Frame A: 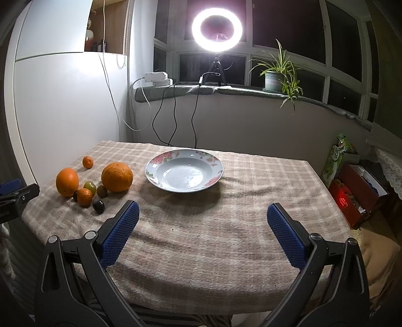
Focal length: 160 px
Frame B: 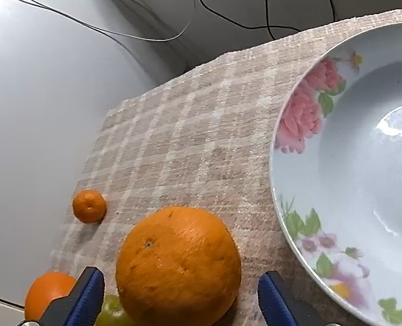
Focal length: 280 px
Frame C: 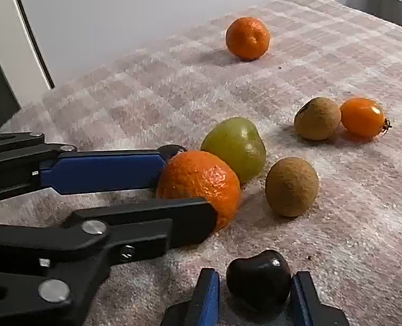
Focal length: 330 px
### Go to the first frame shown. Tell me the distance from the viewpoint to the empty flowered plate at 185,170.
15.1 inches.

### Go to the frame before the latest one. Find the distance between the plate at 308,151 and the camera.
5.8 inches.

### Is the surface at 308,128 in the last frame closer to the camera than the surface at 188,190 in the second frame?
Yes.

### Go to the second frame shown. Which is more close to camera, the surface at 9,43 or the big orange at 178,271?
The big orange at 178,271.

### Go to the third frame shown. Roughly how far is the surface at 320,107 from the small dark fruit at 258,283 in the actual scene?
4.4 inches.

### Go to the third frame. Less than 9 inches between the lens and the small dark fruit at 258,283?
Yes.

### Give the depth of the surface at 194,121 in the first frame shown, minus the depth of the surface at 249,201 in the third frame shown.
23.0 inches.

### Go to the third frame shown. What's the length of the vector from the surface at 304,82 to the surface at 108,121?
5.8 inches.

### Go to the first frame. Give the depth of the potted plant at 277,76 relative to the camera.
24.3 inches.

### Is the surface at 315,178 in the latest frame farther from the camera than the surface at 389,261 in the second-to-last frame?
Yes.

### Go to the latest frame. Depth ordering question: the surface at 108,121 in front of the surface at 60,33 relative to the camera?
Yes.

